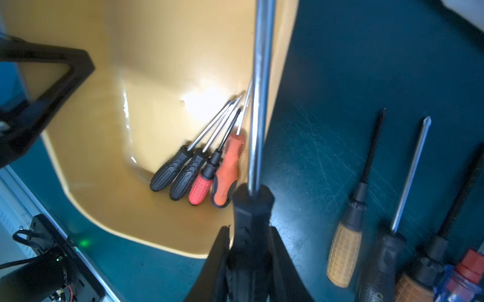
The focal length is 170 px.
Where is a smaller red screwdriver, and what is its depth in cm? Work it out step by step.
Pixel: (204, 180)
Endpoints: (192, 204), (239, 108)
Apparent size = √((239 − 192)² + (204 − 108)²) = 107 px
Actual size ≈ 11.0 cm
Distance from the camera = focal length × actual size ÷ apparent size = 170 × 11.0 ÷ 107 = 17.5 cm
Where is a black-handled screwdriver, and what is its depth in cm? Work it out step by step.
Pixel: (185, 178)
Endpoints: (172, 199), (232, 104)
Apparent size = √((232 − 172)² + (199 − 104)²) = 112 px
Actual size ≈ 11.8 cm
Distance from the camera = focal length × actual size ÷ apparent size = 170 × 11.8 ÷ 112 = 17.9 cm
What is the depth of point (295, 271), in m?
0.066
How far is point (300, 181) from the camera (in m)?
0.180
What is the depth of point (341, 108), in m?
0.162
